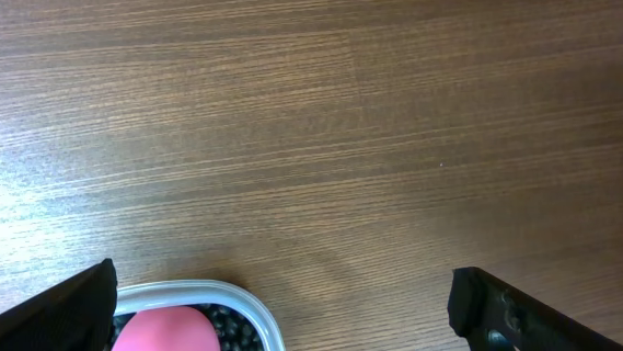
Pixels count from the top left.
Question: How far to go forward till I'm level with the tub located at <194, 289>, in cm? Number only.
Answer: 7.7

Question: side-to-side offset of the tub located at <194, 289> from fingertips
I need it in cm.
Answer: left: 5.4

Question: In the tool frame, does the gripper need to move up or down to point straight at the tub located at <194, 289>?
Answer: down

